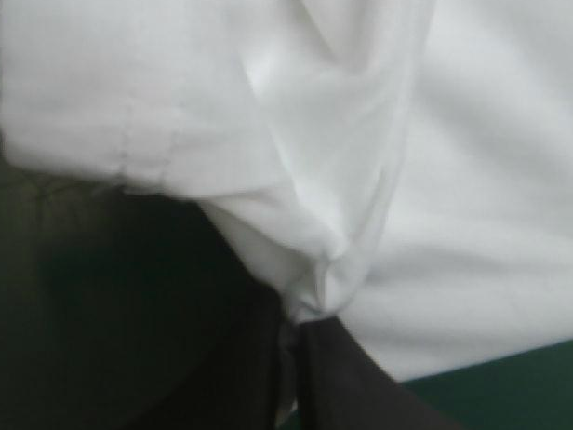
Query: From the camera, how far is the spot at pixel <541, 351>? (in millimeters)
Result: 125 mm
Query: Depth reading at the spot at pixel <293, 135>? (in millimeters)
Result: 103 mm
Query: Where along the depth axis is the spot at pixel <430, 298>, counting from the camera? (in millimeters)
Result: 115 mm
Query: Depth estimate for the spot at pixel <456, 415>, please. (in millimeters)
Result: 128 mm
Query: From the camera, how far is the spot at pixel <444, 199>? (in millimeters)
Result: 111 mm
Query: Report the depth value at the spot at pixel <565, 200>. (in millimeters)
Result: 115 mm
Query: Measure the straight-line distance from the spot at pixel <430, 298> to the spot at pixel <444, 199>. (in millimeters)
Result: 25 mm
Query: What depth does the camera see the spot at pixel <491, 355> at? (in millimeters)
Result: 123 mm
